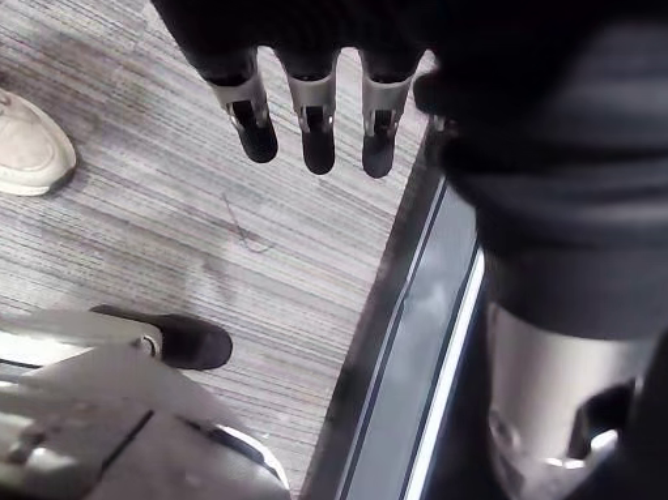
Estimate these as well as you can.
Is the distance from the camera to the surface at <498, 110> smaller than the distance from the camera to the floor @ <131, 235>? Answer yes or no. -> Yes.
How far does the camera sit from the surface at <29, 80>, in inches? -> Around 20.5 inches.
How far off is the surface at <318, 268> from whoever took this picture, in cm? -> Around 61.6 centimeters.
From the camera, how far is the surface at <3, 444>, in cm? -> Around 12.7 centimeters.
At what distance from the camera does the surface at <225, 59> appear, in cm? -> Around 10.2 centimeters.
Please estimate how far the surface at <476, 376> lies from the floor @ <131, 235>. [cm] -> Around 48.7 centimeters.
